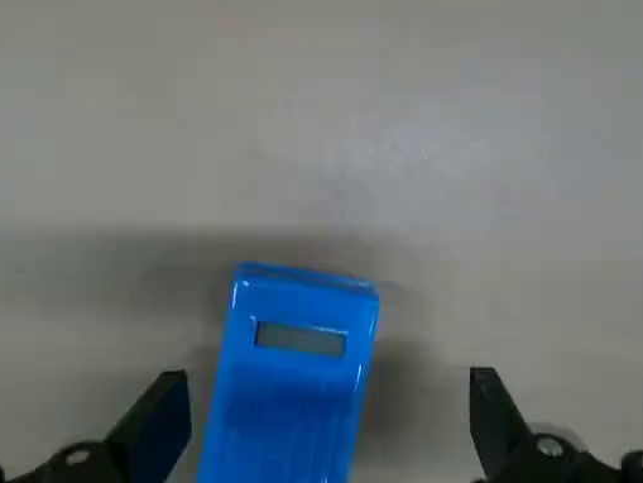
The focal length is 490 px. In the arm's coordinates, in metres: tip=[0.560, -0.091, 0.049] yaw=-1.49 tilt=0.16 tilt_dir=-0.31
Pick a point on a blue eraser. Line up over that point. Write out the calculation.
Blue eraser: at (287, 390)
Going straight down, the gripper lands at: (333, 361)
Error right in the image ~ -0.016 m
Error up in the image ~ -0.010 m
Image right, in the arm's axes = (cos(yaw), sin(yaw)) = (cos(-1.49), sin(-1.49)) = (0.081, -0.997)
Image up, in the arm's axes = (-sin(yaw), cos(yaw)) = (0.997, 0.081)
Move = error right * image right + error up * image up = -0.016 * (0.081, -0.997) + (-0.010) * (0.997, 0.081) = (-0.011, 0.015) m
Target = tip + move = (0.560, -0.091) + (-0.011, 0.015) = (0.549, -0.076) m
Distance to move = sqrt((-0.011)**2 + 0.015**2) = 0.019 m
Lined up to begin with (within 0.02 m)? 0.019 < 0.02, so yes
